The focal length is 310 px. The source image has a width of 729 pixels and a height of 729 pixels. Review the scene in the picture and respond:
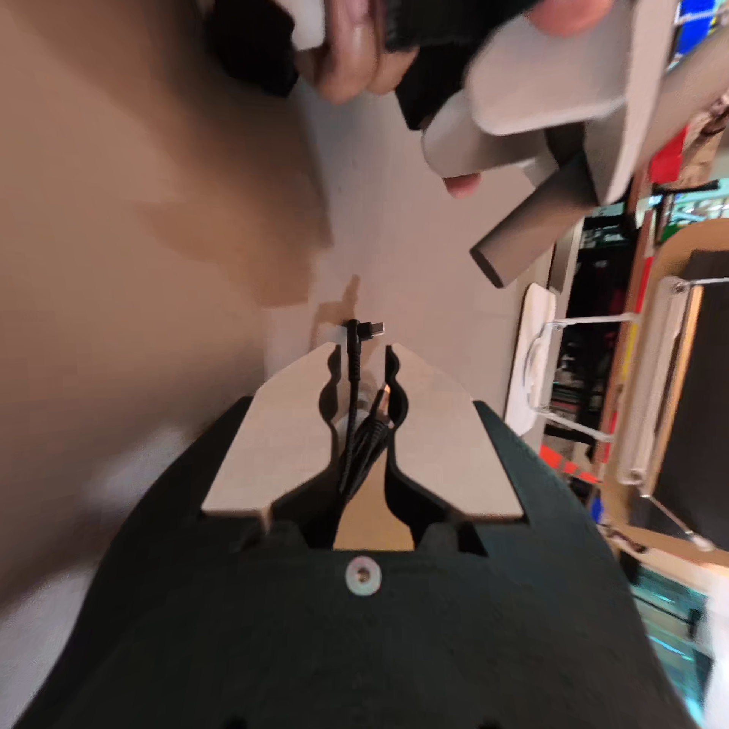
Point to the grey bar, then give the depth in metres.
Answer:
[524, 236], 0.120 metres

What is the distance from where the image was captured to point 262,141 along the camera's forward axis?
0.126 m

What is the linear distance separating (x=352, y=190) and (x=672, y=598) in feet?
24.050

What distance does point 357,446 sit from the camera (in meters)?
0.171

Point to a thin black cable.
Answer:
(353, 398)

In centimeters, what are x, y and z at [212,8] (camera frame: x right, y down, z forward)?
(-4.3, -10.2, 8.7)

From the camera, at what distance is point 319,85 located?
116 millimetres

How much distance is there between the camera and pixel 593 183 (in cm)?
11.7

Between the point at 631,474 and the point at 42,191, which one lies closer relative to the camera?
the point at 42,191

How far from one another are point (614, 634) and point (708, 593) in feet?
24.309

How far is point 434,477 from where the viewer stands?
0.071 m

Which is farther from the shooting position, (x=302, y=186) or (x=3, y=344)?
(x=302, y=186)

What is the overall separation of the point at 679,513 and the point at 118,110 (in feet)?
1.654

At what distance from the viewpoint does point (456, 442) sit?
8.1 cm

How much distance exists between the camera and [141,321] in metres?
0.105

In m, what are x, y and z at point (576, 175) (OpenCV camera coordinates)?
(0.082, -0.073, 0.118)

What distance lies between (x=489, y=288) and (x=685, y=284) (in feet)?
0.584

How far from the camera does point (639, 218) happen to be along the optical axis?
1.430 metres

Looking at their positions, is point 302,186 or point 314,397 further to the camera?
point 302,186
